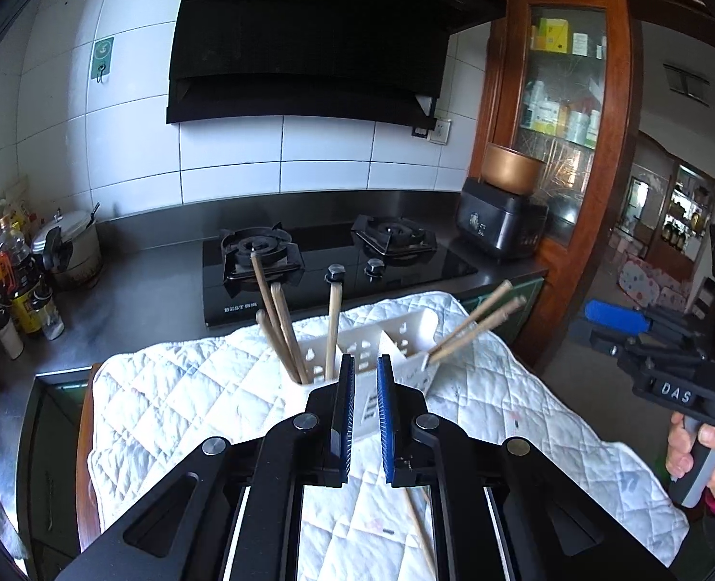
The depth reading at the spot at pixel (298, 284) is 68.8 cm.
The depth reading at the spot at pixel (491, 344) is 52.6 cm.
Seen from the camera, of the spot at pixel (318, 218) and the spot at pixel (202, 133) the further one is the spot at pixel (318, 218).
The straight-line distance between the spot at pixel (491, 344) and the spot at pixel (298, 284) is 44.4 cm.
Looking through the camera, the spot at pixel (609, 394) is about 135.1 cm away.
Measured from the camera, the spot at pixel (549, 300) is 100.0 cm away.
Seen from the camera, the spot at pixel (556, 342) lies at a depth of 111.1 cm.
